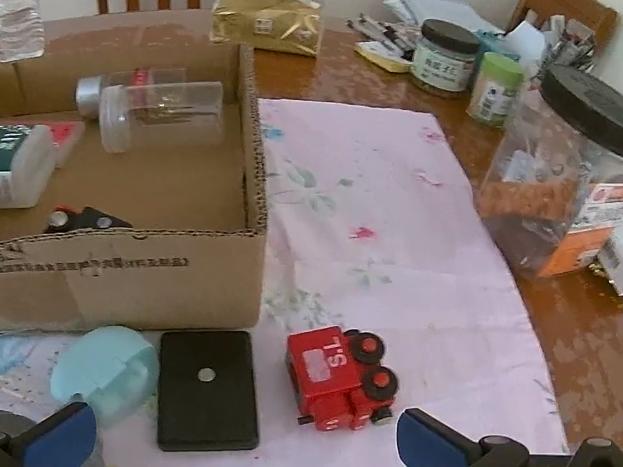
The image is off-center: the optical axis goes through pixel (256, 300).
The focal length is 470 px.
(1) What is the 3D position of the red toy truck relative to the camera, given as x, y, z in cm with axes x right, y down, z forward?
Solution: (4.6, 4.0, 22.0)
